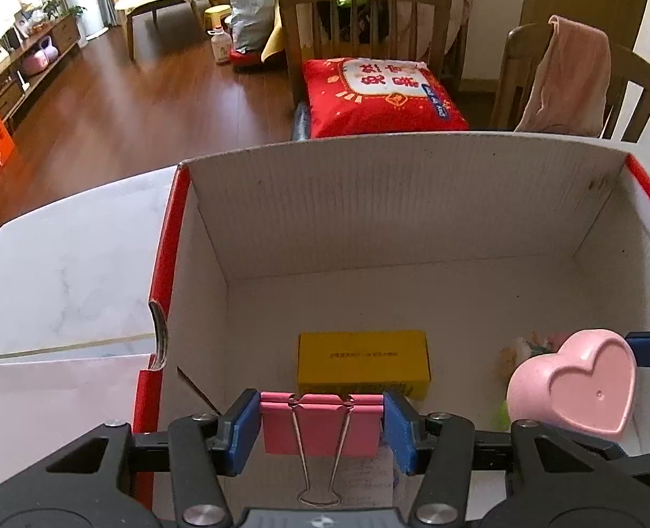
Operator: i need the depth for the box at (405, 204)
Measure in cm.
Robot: It's 22.9 centimeters away.
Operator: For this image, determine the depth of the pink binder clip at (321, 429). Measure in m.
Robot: 0.135 meters, roughly.
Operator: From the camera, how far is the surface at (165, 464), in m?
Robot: Somewhere near 0.084 meters.
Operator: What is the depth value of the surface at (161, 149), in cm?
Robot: 168.2 centimeters from the camera.
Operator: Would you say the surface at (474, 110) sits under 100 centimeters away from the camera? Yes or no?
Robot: No
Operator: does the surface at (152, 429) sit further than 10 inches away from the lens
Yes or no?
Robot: No
